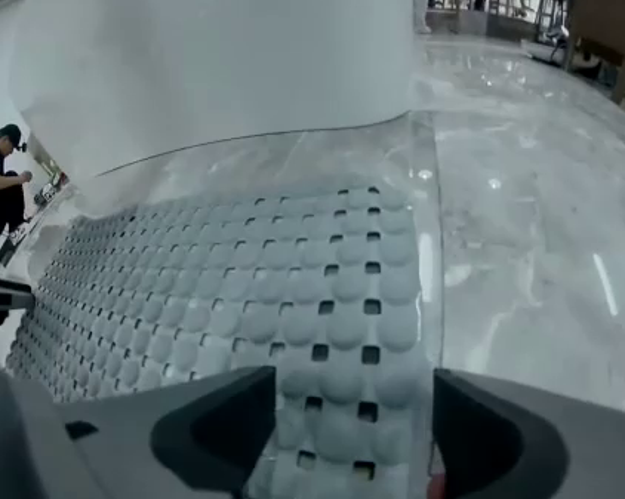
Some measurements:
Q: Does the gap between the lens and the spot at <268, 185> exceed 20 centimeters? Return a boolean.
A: True
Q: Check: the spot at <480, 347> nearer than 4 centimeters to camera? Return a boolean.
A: False
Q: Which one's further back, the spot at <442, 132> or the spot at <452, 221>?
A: spot at <442, 132>
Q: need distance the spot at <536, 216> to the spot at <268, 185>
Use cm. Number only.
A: 26.6
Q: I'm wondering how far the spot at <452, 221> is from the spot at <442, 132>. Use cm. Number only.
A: 15.9
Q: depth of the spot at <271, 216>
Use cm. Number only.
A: 20.9
